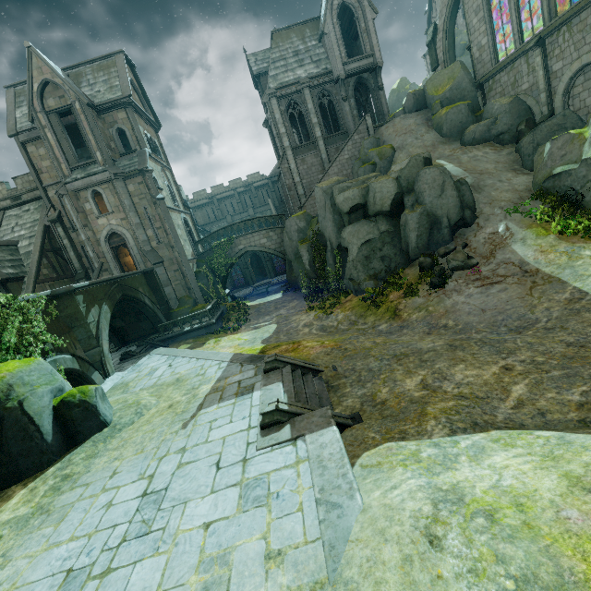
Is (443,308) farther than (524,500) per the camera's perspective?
Yes

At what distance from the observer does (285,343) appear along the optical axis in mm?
14750

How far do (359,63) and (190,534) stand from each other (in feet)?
116

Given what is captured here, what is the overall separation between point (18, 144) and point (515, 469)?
113 ft

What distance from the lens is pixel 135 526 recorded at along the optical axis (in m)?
5.43

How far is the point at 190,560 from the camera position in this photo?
448 cm

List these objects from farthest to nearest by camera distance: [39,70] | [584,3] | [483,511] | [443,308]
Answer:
1. [39,70]
2. [584,3]
3. [443,308]
4. [483,511]

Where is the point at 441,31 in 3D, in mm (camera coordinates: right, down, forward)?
(12615, -22723, 25469)

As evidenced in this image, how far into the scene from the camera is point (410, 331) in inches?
518

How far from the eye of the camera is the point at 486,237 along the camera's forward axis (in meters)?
14.9

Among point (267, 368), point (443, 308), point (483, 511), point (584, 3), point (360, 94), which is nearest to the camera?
point (483, 511)

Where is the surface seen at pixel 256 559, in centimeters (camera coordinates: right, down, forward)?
(-56, 375, 420)

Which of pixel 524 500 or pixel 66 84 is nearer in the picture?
pixel 524 500

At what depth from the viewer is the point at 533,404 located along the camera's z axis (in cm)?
651

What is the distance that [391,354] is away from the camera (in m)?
10.4

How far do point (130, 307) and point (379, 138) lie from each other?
974 inches

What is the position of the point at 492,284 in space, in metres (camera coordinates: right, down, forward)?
(8.54, -0.46, 12.80)

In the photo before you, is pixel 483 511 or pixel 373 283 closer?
pixel 483 511

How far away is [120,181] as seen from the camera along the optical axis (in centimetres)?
2269

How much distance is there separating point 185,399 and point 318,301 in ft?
46.1

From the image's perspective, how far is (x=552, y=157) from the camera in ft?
48.2

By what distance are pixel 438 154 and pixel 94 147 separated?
25425 millimetres

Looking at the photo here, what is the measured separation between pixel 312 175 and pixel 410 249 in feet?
55.9
